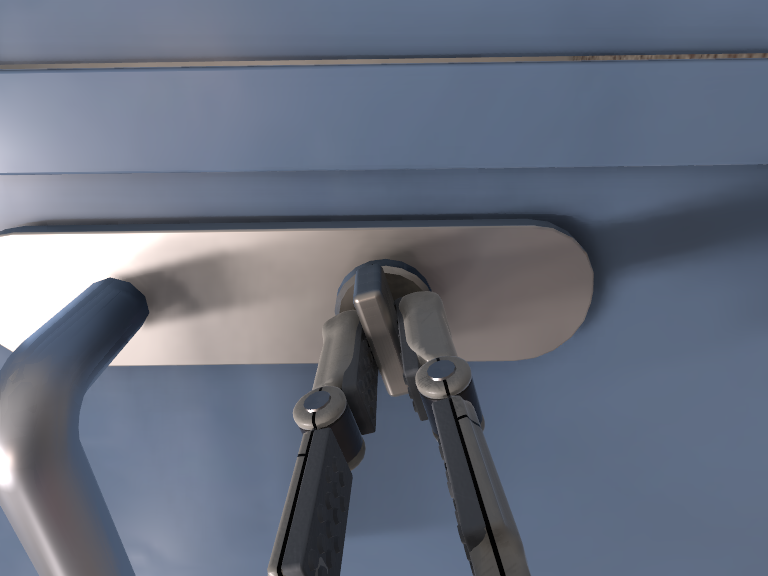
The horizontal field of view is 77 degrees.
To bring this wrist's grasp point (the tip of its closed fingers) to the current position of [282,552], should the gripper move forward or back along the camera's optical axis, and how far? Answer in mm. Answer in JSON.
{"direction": "back", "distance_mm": 52}

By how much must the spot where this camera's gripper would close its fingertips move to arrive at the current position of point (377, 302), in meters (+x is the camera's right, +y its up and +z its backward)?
(-0.003, 0.014, 0.007)

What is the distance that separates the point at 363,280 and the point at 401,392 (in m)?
0.03

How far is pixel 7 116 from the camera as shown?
0.13 m

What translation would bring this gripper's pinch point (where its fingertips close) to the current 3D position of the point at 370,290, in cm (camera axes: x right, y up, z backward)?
(-0.4, 1.7, 0.6)

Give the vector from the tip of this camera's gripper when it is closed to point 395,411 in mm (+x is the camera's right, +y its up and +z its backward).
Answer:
(3, -28, -53)

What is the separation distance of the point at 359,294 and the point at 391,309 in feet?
0.04

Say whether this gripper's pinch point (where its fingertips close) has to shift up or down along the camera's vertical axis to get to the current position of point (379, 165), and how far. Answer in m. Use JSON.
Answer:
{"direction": "up", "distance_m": 0.052}

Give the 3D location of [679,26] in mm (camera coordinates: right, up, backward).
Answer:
(77, 68, -126)

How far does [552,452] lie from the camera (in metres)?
0.19

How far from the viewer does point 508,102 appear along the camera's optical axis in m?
0.13

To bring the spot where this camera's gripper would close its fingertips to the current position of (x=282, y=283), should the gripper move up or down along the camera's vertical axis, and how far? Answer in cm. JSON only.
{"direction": "up", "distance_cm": 1.9}

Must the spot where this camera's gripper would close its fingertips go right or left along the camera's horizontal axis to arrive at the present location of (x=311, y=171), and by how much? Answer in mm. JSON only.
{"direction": "left", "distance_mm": 22}

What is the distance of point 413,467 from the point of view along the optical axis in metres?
0.19

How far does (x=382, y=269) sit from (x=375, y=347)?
0.02 metres

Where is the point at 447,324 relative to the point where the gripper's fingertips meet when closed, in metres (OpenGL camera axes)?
(0.016, 0.008, -0.006)

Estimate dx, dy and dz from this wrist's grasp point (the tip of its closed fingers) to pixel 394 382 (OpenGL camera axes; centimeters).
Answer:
(0.2, -0.8, -0.4)

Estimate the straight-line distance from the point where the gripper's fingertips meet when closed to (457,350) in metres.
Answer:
0.04

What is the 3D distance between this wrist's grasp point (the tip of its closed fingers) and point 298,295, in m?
0.04

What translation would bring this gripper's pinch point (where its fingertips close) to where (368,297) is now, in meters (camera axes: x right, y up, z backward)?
(-0.005, 0.016, 0.007)
